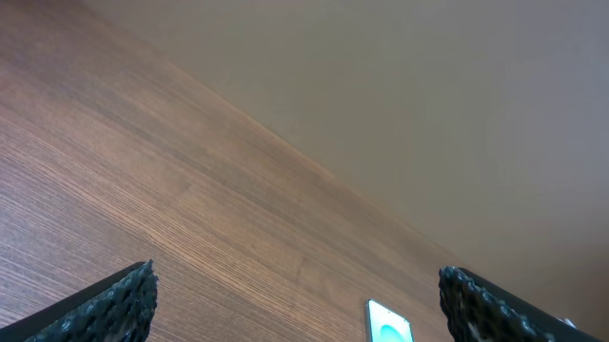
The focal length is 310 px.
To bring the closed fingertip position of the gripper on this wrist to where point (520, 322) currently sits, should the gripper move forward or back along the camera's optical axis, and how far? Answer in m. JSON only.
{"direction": "back", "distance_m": 0.029}

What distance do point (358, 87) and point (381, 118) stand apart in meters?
0.073

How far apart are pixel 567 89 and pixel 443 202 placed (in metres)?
0.291

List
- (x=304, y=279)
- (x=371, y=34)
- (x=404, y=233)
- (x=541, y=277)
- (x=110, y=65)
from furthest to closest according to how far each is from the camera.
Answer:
(x=541, y=277), (x=404, y=233), (x=371, y=34), (x=110, y=65), (x=304, y=279)

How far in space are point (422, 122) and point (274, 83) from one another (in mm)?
288

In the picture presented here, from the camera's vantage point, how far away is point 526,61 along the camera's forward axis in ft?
1.691

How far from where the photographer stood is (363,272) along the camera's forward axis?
44.4 cm

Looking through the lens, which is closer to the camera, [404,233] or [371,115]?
[371,115]

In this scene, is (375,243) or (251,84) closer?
(375,243)

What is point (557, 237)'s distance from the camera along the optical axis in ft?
2.170

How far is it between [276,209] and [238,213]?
6.7cm

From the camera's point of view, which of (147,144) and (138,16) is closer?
(147,144)

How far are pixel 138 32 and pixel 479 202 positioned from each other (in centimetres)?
75.2

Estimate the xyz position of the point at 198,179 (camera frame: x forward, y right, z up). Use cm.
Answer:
(38.0, -13.2, -0.9)

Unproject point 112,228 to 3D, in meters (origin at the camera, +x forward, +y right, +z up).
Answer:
(0.265, -0.167, -0.049)

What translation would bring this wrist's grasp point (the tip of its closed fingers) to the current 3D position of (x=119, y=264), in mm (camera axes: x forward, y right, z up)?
(150, -148, -41)

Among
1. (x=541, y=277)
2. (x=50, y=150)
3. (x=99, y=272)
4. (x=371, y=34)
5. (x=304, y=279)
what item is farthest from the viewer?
(x=541, y=277)

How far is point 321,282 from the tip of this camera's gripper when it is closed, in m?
0.297

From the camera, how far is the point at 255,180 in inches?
17.86

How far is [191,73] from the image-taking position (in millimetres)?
588

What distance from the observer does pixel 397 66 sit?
1.780 feet

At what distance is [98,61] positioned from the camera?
0.438 metres

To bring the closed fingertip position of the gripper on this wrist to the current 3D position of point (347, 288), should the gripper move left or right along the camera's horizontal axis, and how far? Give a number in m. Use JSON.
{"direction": "right", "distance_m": 0.055}

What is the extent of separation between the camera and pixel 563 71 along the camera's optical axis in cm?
51.6

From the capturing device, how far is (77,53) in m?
0.422

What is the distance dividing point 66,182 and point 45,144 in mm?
50

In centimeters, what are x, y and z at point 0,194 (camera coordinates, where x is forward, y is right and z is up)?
(23.1, -23.1, -1.7)
